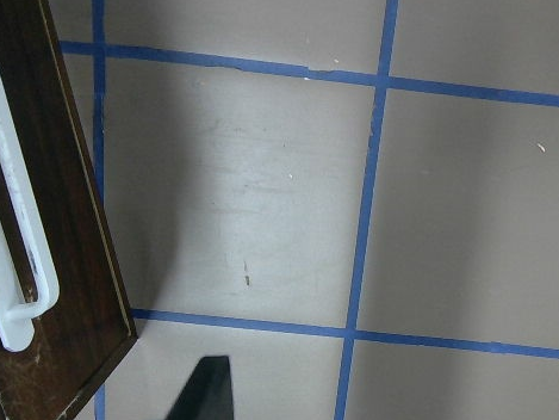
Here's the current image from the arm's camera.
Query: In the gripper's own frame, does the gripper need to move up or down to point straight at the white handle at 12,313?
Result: Down
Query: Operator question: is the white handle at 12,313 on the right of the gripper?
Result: No
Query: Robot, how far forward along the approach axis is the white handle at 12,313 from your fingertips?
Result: About 16.2 cm
